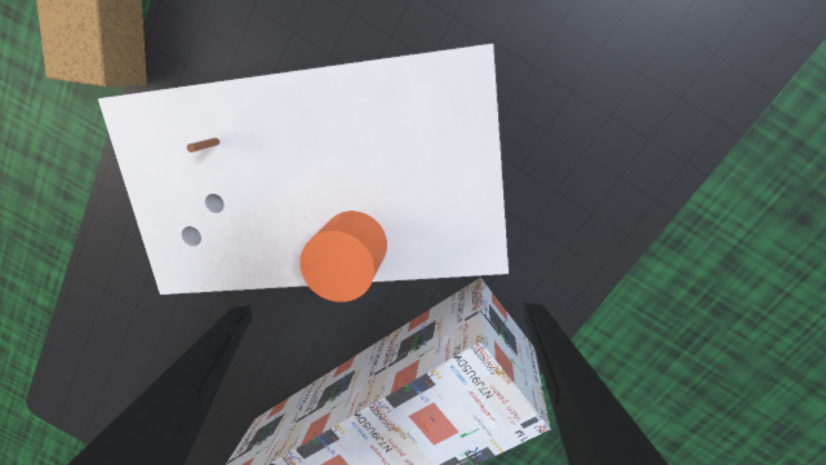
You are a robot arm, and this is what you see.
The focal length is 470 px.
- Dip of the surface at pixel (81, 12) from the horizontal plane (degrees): 0°
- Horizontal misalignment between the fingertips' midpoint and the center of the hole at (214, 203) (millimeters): 108 mm
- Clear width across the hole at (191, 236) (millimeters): 11 mm
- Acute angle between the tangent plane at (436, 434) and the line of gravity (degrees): 90°
